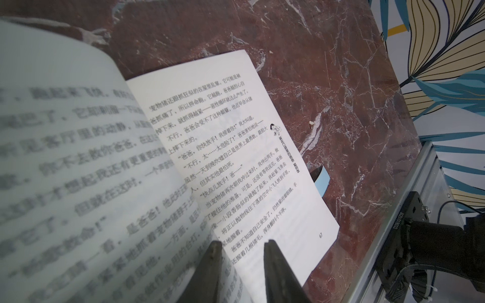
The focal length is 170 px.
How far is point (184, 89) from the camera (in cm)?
14.2
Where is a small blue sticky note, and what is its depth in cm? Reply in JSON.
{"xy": [322, 181], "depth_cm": 22.1}
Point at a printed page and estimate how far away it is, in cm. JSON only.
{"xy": [204, 101], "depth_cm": 14.8}
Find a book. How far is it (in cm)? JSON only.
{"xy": [182, 134], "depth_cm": 13.2}
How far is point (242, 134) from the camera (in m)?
0.160
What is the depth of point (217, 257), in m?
0.080
